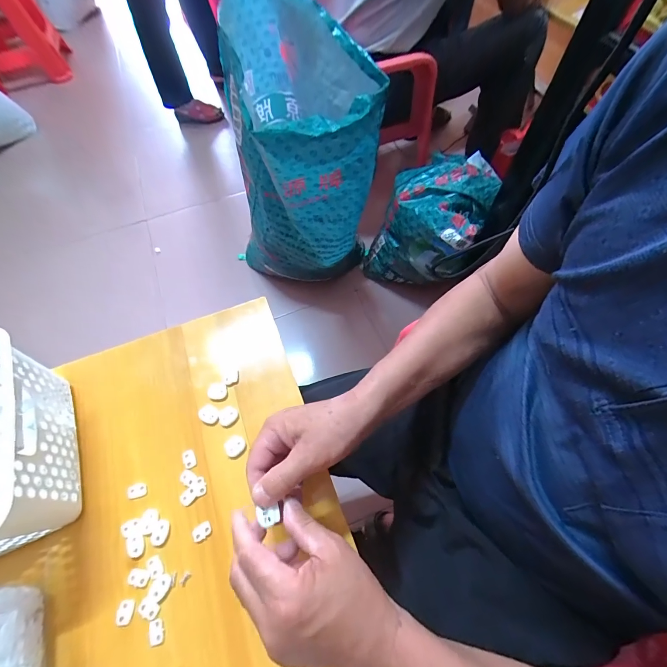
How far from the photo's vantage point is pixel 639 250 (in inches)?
7.56

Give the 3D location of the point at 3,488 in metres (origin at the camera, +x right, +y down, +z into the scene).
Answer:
(-0.341, 0.160, 0.347)

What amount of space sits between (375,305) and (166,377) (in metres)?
0.818

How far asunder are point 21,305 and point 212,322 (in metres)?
1.247

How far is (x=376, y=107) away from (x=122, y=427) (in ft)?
2.062

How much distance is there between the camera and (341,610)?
9.02 inches

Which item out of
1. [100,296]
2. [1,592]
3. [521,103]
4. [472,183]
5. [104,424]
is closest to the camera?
[1,592]

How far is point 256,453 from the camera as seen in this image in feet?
0.994

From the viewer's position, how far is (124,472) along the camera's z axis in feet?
1.239

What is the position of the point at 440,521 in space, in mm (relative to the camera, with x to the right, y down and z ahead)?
(129, 227, 404)

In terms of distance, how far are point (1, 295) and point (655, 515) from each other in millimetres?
1732

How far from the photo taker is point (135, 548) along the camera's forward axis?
34.3 centimetres

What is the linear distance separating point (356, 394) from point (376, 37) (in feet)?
2.961

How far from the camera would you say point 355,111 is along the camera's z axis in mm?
559

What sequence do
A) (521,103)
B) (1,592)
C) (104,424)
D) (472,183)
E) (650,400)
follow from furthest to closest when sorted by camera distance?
(521,103)
(472,183)
(104,424)
(1,592)
(650,400)

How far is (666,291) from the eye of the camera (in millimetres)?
179

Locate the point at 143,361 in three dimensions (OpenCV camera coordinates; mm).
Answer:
(-249, 37, 439)

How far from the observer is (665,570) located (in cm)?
19.5

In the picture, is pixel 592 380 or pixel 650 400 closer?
pixel 650 400

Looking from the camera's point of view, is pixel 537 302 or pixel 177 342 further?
pixel 177 342

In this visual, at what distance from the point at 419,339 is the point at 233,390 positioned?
0.235 m

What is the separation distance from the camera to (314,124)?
1.795 feet

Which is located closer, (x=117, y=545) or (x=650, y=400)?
(x=650, y=400)
